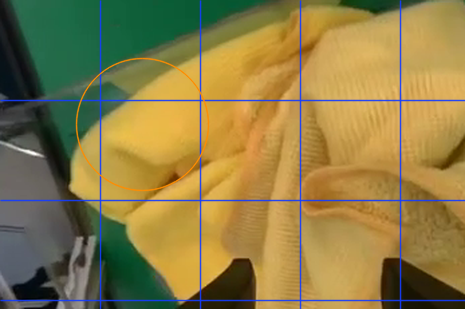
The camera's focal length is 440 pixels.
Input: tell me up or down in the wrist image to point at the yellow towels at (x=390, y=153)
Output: up
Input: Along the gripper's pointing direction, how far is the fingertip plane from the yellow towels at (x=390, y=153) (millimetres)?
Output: 34
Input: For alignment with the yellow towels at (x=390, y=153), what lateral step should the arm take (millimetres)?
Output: 23 right
